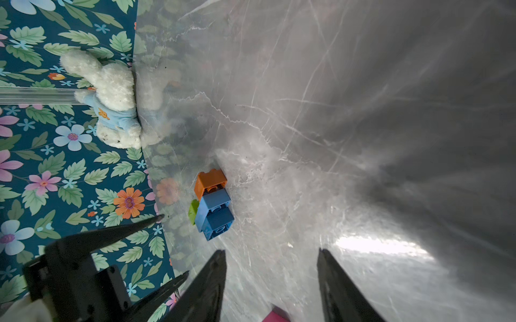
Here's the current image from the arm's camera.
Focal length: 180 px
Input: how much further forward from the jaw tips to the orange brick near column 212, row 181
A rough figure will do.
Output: 13 centimeters
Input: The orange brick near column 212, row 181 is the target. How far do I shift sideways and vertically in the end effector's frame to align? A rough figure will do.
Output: left by 7 centimeters / down by 4 centimeters
